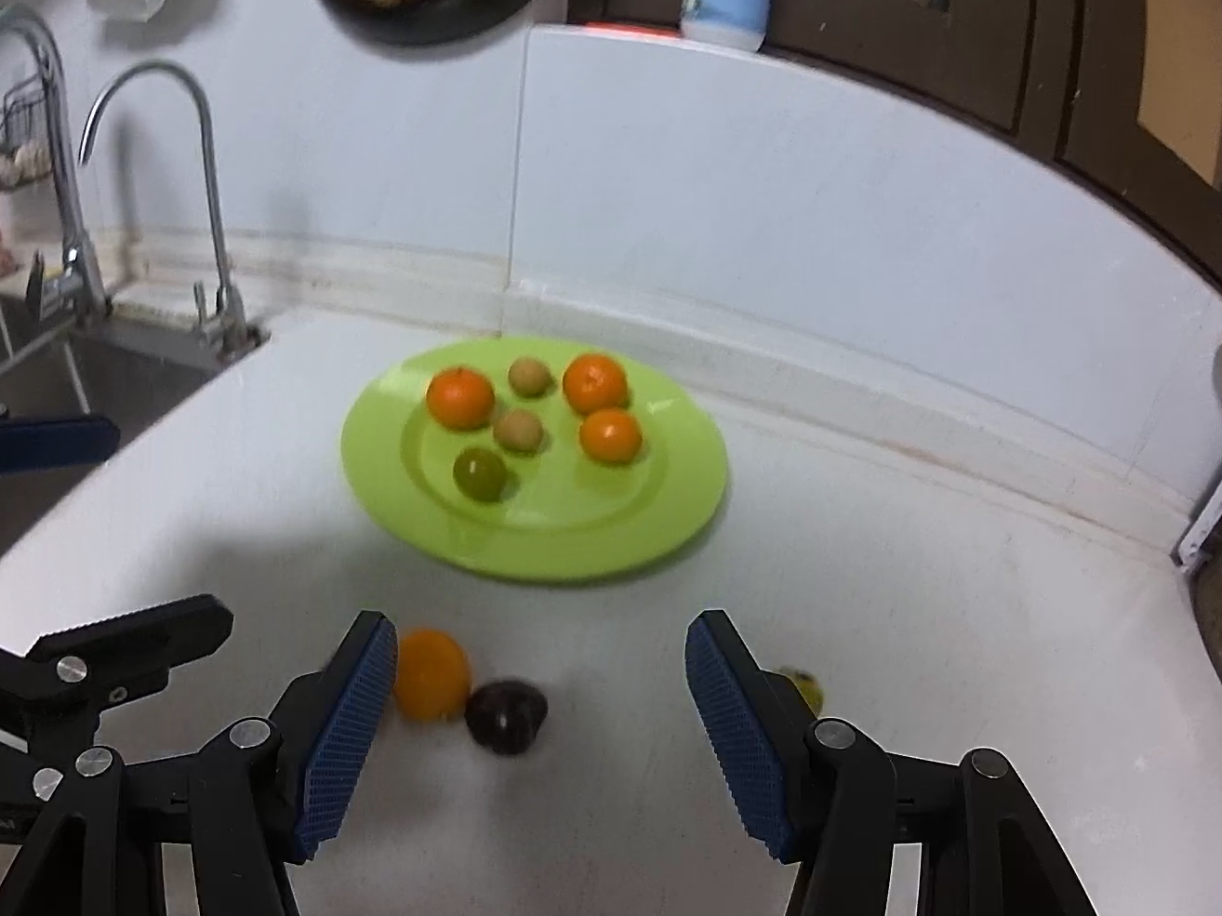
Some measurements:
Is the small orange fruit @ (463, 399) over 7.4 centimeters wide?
nope
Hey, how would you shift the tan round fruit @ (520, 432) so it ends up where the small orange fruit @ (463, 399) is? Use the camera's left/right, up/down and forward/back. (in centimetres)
left by 3.3 / up by 2.0 / forward by 0.9
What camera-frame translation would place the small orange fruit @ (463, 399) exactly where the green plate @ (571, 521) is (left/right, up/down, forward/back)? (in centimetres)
right by 6.0 / down by 6.7 / back by 3.7
